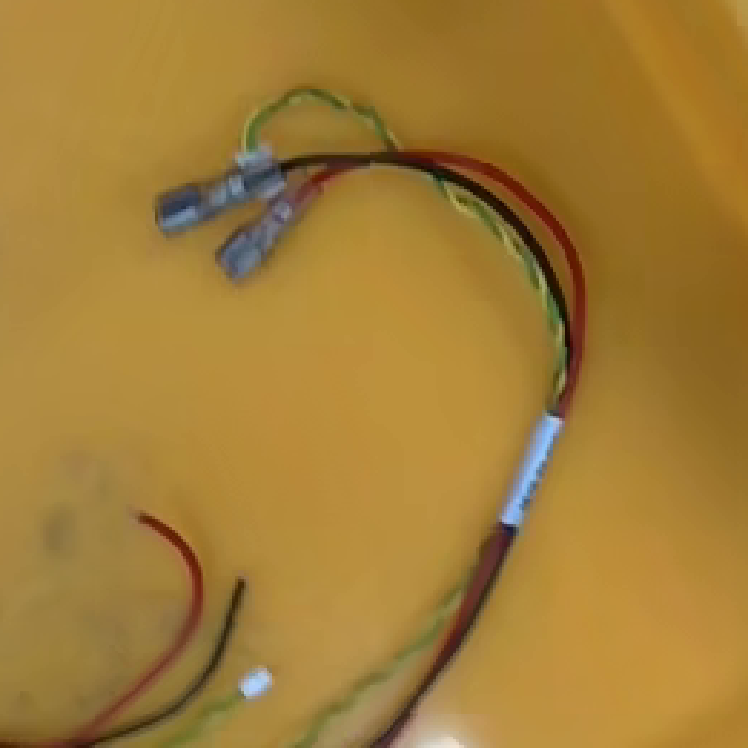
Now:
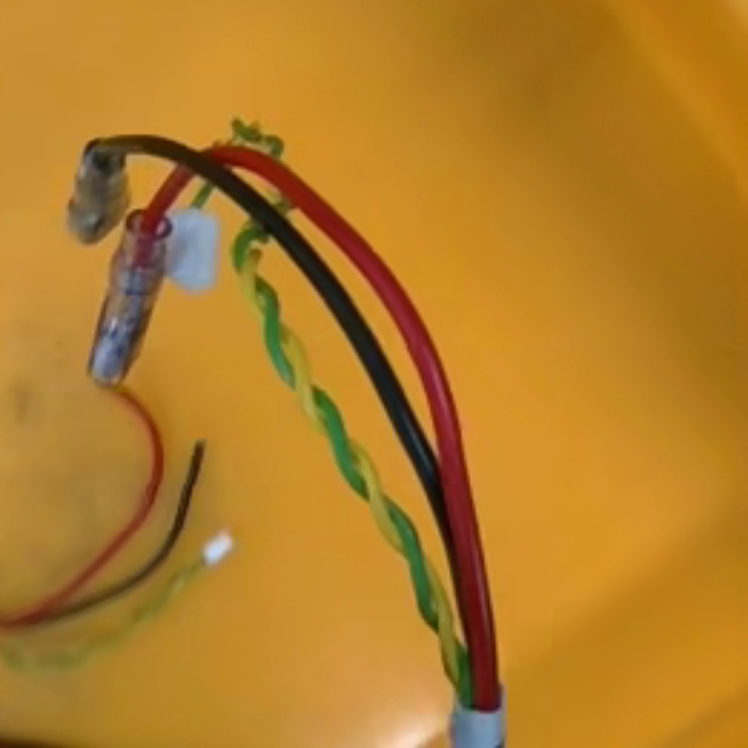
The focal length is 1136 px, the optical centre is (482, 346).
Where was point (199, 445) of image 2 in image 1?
[241, 581]
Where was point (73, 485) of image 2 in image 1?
[107, 617]
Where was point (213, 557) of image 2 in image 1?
[250, 693]
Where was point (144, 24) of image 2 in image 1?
[200, 157]
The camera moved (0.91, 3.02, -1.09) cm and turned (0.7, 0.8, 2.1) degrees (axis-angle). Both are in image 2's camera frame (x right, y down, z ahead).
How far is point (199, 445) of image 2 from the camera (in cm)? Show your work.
In image 1: (241, 581)
Lens distortion: small
With the camera's turn undone = (241, 581) rotated by (-0.7, -0.8, -2.1) degrees = (233, 605)
Shift in y = 605 - 445 = 160 px
Pixels from centre = 605 - 346 = 259 px
Depth = (focal length × move down - pixels from centre × move ahead) / shift = (1136 × 3.02 - 259 × (-1.09)) / 160 = (3430.72 - (-282.31)) / 160 = 3713.03 / 160 = 23.2 cm
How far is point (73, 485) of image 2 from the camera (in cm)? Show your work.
In image 1: (107, 617)
Lens distortion: small
With the camera's turn undone = (107, 617) rotated by (-0.7, -0.8, -2.1) degrees = (99, 647)
Shift in y = 647 - 485 = 162 px
Pixels from centre = 647 - 346 = 301 px
Depth = (focal length × move down - pixels from centre × move ahead) / shift = (1136 × 3.02 - 301 × (-1.09)) / 162 = (3430.72 - (-328.09)) / 162 = 3758.81 / 162 = 23.2 cm
